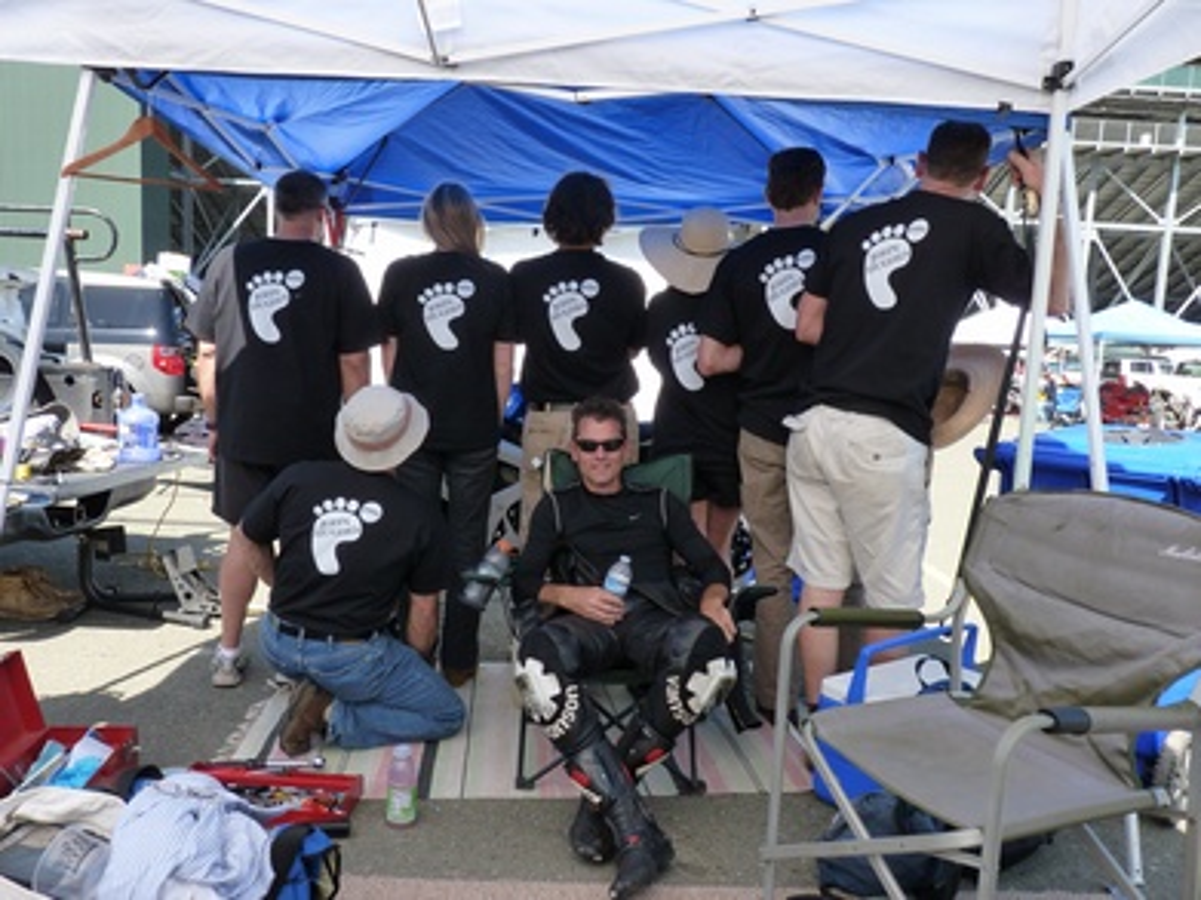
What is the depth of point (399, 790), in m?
2.231
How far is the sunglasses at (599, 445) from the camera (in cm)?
274.0
